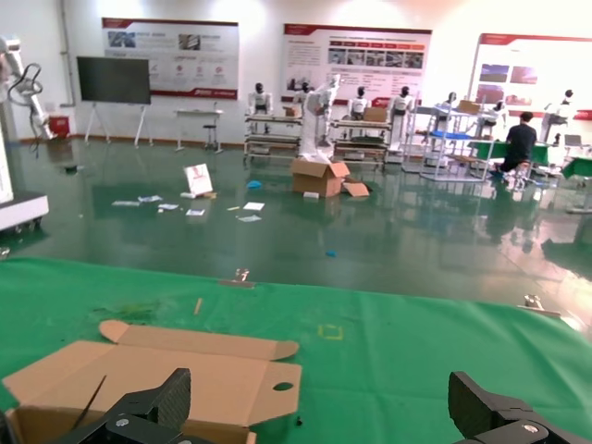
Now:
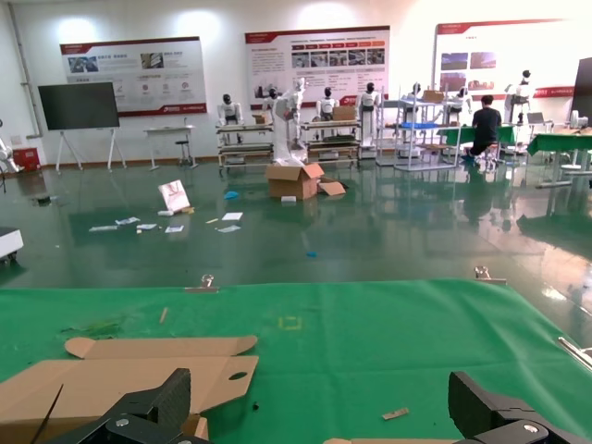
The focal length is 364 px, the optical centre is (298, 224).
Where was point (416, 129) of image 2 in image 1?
[447, 138]
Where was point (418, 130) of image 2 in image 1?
[448, 140]
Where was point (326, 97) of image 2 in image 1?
[359, 96]
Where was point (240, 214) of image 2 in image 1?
[262, 204]
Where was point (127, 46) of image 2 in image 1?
[166, 25]
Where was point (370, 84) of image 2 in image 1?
[405, 88]
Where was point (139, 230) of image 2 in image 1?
[160, 210]
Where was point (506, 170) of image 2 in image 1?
[535, 191]
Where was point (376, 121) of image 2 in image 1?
[406, 126]
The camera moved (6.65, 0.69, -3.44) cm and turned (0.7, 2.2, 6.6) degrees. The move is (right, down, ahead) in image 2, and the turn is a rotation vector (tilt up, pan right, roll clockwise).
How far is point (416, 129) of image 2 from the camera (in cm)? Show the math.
Match in image 1: (447, 138)
Lens distortion: small
Without the rotation = (447, 138) rotated by (-0.7, -2.2, -6.6) degrees = (420, 128)
Shift in x = 420 - 416 = 4 px, too small to triangulate
Estimated depth: about 650.5 cm
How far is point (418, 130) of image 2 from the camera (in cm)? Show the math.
Match in image 1: (448, 140)
Lens distortion: small
Without the rotation = (448, 140) rotated by (-0.7, -2.2, -6.6) degrees = (421, 130)
Shift in x = 421 - 418 = 3 px, too small to triangulate
Estimated depth: about 673.7 cm
